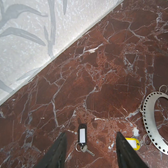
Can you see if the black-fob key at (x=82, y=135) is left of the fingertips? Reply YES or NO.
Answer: YES.
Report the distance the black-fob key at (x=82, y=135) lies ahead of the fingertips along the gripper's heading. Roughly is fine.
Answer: 0.10 m.
